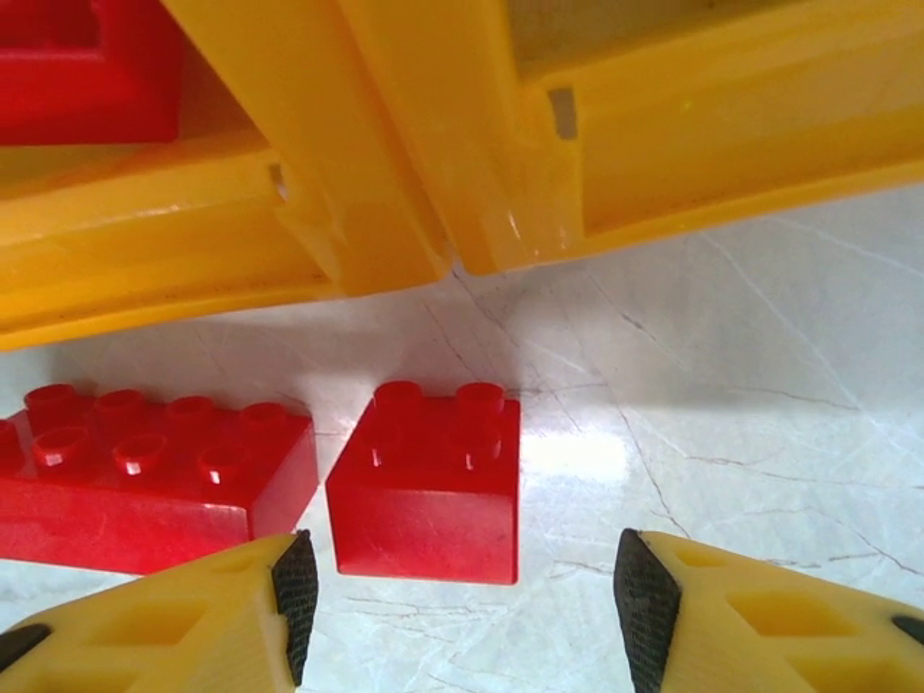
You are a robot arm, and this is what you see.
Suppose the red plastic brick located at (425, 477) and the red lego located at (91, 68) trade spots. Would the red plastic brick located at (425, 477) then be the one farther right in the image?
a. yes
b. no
b
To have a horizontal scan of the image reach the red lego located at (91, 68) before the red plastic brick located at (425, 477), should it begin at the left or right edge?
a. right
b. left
b
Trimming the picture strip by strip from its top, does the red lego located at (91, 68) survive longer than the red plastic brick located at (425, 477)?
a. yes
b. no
b
